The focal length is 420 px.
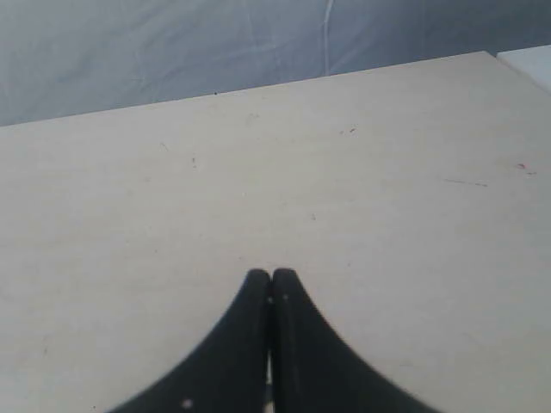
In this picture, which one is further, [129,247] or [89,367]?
[129,247]

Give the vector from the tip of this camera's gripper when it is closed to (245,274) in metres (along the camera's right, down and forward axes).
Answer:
(-0.024, 0.040, 0.239)

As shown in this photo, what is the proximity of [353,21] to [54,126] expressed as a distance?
499 millimetres

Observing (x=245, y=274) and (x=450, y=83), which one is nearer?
(x=245, y=274)

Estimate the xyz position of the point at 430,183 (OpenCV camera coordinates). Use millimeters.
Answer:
(156, -5, 424)

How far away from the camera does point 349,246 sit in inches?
14.56

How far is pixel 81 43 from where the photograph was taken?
702 mm

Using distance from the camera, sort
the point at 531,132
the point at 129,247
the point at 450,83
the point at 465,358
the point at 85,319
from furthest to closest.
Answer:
1. the point at 450,83
2. the point at 531,132
3. the point at 129,247
4. the point at 85,319
5. the point at 465,358

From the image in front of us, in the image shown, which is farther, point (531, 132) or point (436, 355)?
point (531, 132)

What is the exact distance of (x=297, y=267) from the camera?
35.8 cm

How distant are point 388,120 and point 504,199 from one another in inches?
7.15

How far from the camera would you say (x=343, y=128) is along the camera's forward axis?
0.530 meters

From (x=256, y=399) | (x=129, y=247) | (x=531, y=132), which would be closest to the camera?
(x=256, y=399)

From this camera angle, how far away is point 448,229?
14.60 inches

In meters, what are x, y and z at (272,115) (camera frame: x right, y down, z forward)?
(-0.003, -0.101, 0.585)

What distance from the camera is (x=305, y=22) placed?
0.702 m

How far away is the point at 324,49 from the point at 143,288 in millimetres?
527

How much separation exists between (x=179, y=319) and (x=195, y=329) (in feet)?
0.058

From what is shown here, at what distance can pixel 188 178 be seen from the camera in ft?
1.595

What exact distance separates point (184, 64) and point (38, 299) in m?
0.481

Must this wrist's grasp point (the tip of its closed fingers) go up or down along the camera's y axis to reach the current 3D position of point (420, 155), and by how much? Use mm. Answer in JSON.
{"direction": "up", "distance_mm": 69}

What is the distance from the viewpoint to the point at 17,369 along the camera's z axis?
316 mm

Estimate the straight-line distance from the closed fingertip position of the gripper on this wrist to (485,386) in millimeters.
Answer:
212

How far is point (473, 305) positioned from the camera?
30.9 cm

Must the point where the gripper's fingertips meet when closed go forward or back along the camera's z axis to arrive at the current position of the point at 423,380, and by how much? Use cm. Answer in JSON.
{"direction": "forward", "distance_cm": 15.0}

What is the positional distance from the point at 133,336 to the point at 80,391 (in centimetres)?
4.8

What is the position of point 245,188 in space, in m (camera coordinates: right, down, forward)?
(-0.031, -0.001, 0.458)
